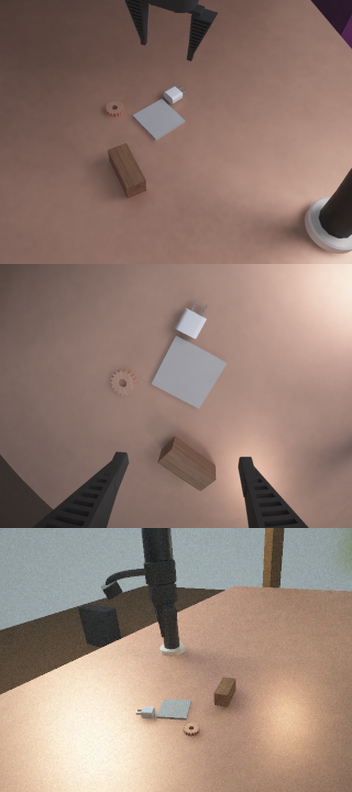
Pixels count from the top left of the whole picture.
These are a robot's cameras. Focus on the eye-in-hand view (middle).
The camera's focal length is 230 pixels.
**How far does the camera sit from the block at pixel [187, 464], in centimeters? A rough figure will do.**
It's roughly 32 centimeters from the lens.

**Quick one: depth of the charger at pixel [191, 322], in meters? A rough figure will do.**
I'd estimate 0.26 meters.

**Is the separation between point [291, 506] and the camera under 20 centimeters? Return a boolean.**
False

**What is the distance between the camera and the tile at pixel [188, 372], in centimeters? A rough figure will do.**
About 30 centimeters from the camera.

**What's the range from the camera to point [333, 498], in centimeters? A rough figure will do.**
Approximately 37 centimeters.

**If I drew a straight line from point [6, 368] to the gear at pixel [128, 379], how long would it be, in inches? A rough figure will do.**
10 inches or so.

